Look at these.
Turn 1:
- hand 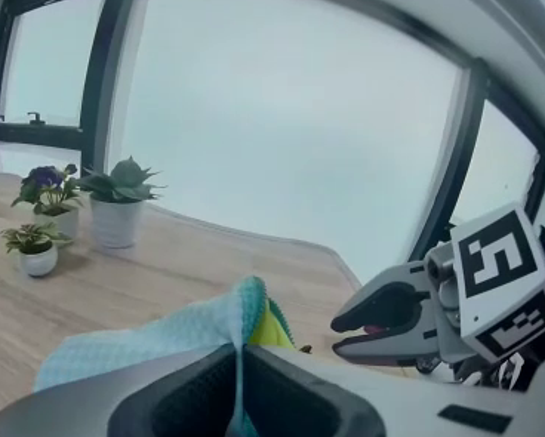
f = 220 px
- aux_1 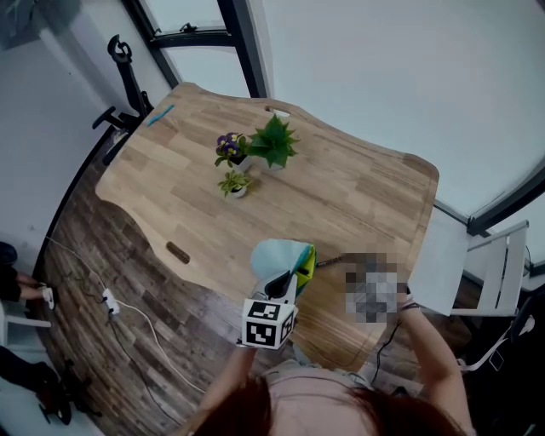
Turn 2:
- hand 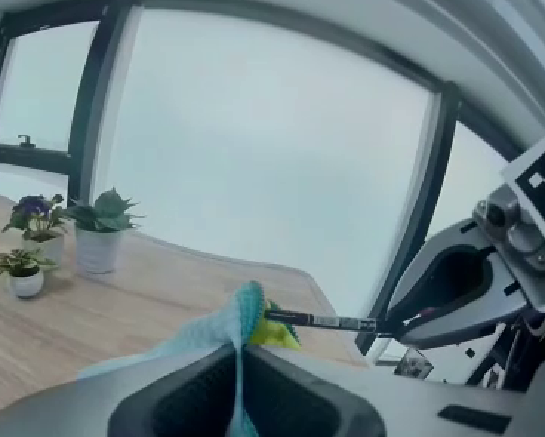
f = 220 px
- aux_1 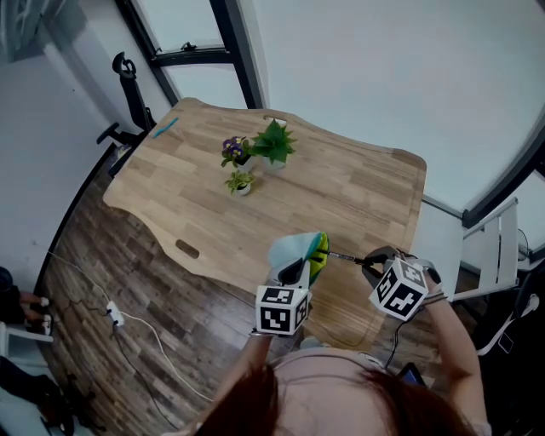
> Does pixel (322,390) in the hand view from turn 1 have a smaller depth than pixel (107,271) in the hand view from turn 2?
yep
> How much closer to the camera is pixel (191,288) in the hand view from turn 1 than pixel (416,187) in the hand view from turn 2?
788 millimetres
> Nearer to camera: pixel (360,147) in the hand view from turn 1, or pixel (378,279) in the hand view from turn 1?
pixel (378,279) in the hand view from turn 1
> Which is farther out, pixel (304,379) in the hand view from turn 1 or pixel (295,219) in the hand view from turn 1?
pixel (295,219) in the hand view from turn 1
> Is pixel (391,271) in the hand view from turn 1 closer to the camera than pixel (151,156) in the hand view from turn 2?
yep
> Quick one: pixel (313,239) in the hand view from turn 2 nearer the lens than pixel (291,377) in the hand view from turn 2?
nope
